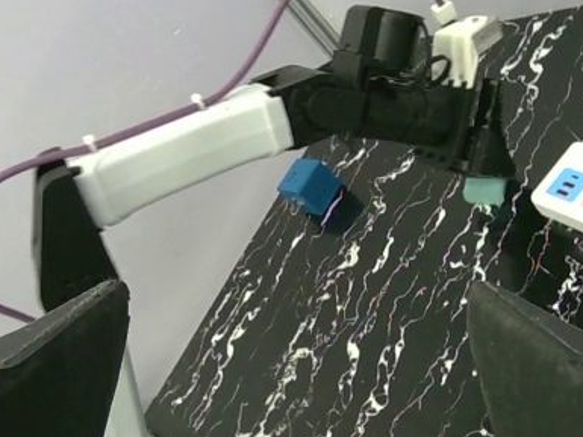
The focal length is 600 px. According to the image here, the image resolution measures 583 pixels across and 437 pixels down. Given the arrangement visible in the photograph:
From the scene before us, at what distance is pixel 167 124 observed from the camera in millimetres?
486

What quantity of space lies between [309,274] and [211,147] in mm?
362

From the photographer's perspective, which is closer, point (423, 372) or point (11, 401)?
point (11, 401)

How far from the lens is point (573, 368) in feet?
0.299

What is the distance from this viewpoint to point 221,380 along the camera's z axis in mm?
804

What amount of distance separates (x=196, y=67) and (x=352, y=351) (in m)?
0.525

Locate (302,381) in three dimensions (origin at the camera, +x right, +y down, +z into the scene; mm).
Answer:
(13, 194, 702)

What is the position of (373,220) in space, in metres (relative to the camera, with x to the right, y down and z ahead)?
(0.109, 0.002, 0.786)

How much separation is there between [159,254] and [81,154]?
0.477 meters

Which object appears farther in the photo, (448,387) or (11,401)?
(448,387)

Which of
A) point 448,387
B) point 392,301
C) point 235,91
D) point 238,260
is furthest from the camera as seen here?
point 238,260

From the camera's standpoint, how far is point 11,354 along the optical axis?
0.322ft

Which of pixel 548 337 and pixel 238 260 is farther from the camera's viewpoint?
pixel 238 260

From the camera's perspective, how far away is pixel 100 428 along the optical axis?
5.14 inches

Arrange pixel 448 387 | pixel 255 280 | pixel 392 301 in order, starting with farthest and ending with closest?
pixel 255 280 → pixel 392 301 → pixel 448 387

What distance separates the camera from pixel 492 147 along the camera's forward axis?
596mm

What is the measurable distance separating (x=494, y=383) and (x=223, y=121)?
0.389 metres

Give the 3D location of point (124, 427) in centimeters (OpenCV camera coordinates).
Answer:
(-15.4, 19.4, 55.1)

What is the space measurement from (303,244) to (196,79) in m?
0.322

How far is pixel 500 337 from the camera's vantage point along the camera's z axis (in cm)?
12.5

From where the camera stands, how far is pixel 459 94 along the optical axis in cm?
57.8

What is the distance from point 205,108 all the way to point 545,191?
0.344m

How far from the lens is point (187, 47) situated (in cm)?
93.5
